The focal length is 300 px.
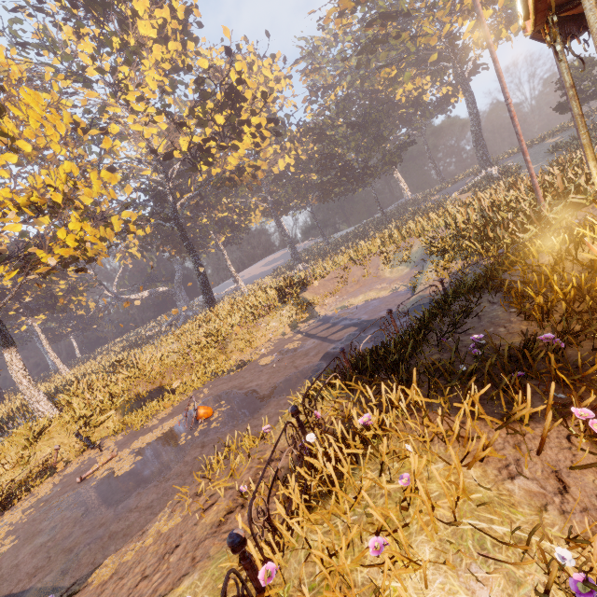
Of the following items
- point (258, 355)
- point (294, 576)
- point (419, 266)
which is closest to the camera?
point (294, 576)

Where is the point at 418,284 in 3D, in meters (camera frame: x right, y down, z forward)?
(5.59, -0.67, 13.93)

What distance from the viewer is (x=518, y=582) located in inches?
79.5

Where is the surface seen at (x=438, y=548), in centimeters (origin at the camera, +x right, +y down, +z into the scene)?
(110, 195, 234)

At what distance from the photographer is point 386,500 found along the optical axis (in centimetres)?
280

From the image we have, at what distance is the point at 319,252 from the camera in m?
57.0

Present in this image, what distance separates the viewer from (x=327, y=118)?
141ft

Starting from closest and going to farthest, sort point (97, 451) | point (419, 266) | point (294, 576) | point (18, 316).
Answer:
point (294, 576) < point (97, 451) < point (419, 266) < point (18, 316)

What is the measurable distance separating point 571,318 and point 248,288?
181 ft

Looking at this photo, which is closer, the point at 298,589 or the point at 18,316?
the point at 298,589

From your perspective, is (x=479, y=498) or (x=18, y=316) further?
(x=18, y=316)

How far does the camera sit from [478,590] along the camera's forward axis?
2053 mm

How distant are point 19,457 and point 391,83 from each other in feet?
178

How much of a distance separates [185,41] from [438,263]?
106 feet

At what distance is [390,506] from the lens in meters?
2.81

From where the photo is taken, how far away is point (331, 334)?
12758mm

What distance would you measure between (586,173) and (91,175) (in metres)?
19.2

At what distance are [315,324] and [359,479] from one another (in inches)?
502

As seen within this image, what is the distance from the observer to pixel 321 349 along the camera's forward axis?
11391mm

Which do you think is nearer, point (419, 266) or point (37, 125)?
point (37, 125)

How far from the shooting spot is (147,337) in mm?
52500

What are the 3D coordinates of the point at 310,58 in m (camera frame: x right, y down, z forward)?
(2.25, -46.37, 57.62)

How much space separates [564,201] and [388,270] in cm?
944
